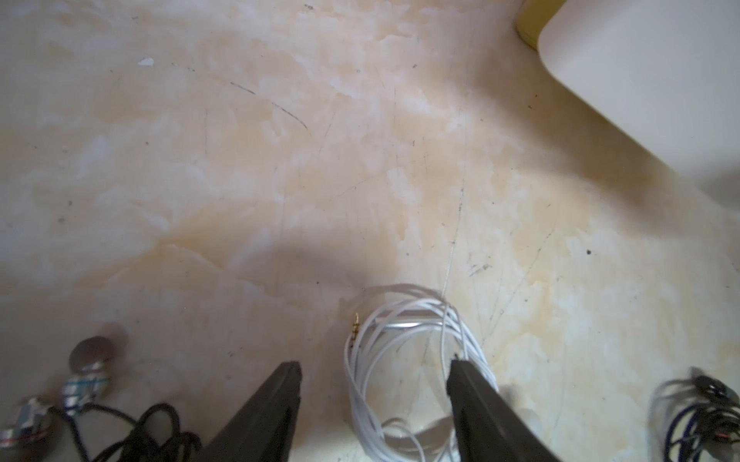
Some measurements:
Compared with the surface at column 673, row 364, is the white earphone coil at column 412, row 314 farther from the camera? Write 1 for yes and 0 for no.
0
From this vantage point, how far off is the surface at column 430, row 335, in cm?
13.9 centimeters
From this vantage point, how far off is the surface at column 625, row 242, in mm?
188 millimeters
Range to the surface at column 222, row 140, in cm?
13.6 centimeters
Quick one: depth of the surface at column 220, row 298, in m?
0.119 meters
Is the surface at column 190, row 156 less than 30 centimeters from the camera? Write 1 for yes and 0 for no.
1
